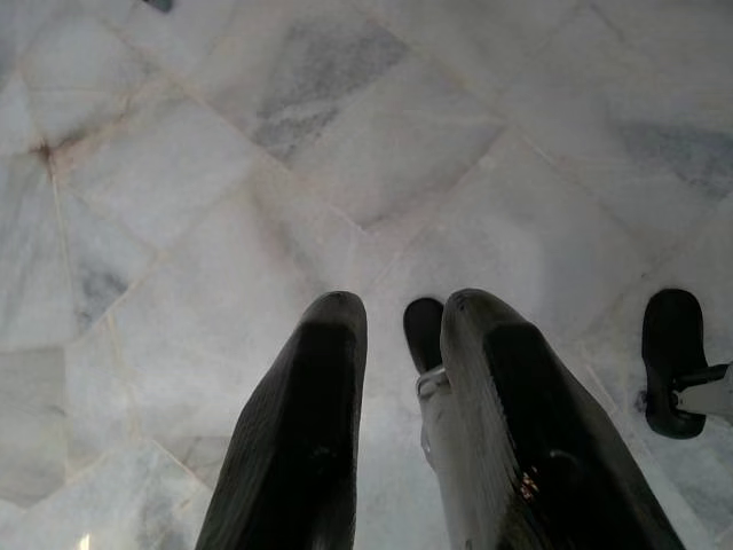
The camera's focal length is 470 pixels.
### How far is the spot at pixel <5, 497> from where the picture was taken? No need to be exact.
approx. 31 in

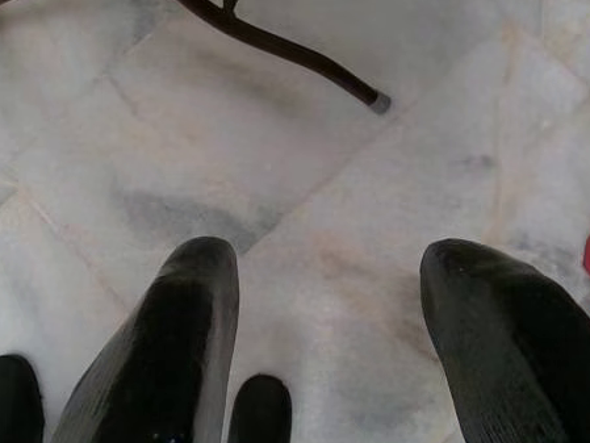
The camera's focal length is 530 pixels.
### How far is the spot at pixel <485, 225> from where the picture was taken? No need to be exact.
approx. 27 in

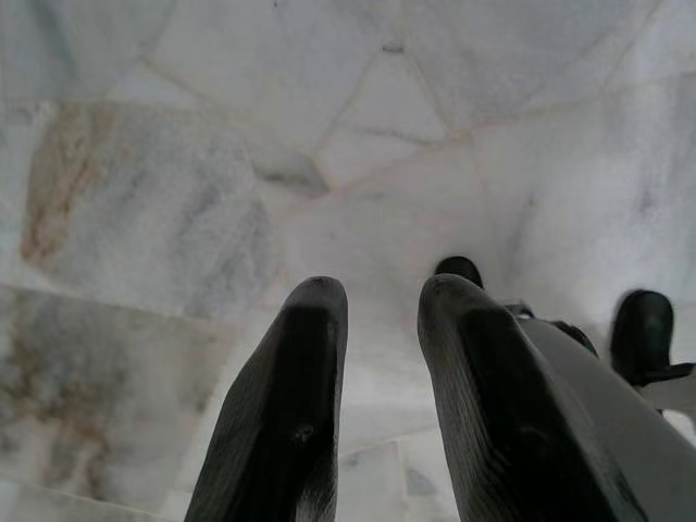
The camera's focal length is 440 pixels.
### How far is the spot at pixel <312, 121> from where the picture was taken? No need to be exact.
approx. 27 in

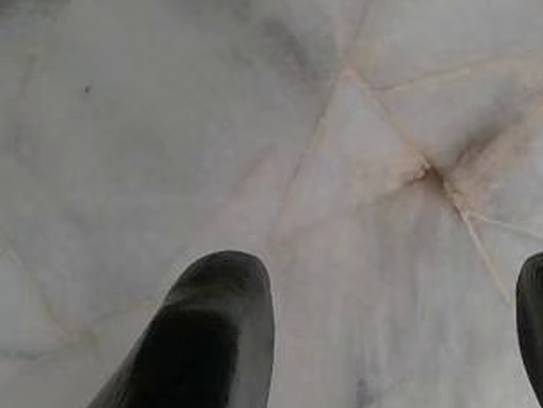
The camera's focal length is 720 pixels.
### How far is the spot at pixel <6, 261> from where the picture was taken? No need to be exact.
approx. 29 in

